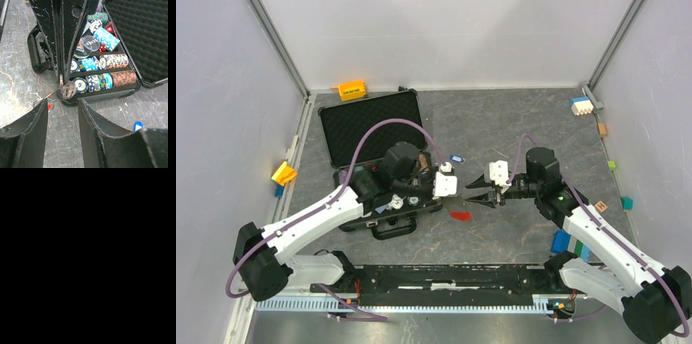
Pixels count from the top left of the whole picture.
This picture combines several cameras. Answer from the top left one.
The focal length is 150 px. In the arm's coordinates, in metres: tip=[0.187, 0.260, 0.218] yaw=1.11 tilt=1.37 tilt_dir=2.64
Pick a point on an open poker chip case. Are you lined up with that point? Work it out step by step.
Open poker chip case: pixel (106, 94)
Going straight down, the gripper lands at: (42, 135)
Gap right in the image ≈ 0.135 m
Gap up in the image ≈ 0.088 m
Image right, in the arm's axes = (cos(yaw), sin(yaw)) = (cos(1.11), sin(1.11)) = (0.445, 0.896)
Image up, in the arm's axes = (-sin(yaw), cos(yaw)) = (-0.896, 0.445)
Move = gap right * image right + gap up * image up = 0.135 * (0.445, 0.896) + 0.088 * (-0.896, 0.445) = (-0.019, 0.160) m
Target = tip + move = (0.187, 0.260) + (-0.019, 0.160) = (0.168, 0.420) m
Distance to move = sqrt((-0.019)^2 + 0.160^2) = 0.161 m
Lined up (within 0.02 m)? 0.161 >= 0.02, so no
